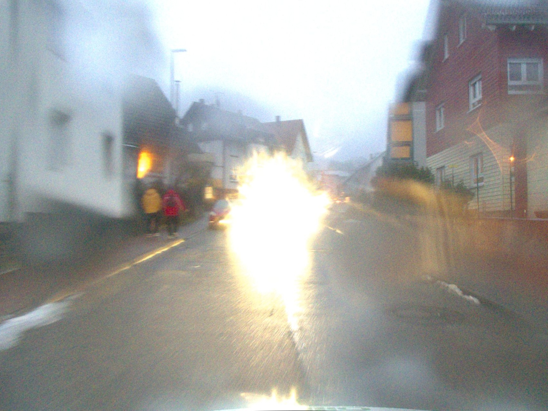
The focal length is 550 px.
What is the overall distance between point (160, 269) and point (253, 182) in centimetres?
5302

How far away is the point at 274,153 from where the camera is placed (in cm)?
7108

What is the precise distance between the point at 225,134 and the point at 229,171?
4119mm

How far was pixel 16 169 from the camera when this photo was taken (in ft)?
37.4

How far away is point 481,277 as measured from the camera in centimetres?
1051

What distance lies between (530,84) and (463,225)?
5697mm

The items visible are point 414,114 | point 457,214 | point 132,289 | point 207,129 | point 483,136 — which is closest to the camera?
point 132,289

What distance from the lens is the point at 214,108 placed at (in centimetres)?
6666

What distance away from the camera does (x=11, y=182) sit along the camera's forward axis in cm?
1140

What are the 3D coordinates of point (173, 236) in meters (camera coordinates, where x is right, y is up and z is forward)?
(-3.52, -1.02, 19.49)

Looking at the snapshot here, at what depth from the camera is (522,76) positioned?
18000 millimetres

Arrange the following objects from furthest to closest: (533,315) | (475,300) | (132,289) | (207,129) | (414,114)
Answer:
1. (207,129)
2. (414,114)
3. (132,289)
4. (475,300)
5. (533,315)

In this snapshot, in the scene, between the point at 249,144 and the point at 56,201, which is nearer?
the point at 56,201

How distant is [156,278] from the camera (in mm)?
10590

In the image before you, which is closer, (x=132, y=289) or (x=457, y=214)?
(x=132, y=289)

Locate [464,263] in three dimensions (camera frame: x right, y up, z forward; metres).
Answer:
(4.34, -1.27, 12.47)

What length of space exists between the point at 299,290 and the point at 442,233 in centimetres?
973

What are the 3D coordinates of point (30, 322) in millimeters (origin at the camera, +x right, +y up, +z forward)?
(-2951, -1355, 6868)

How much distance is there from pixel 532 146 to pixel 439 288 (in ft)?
26.3

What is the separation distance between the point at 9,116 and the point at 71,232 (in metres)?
3.15

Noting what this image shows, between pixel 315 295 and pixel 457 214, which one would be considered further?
pixel 457 214

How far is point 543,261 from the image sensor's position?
11142 millimetres

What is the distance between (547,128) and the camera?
14.7 m
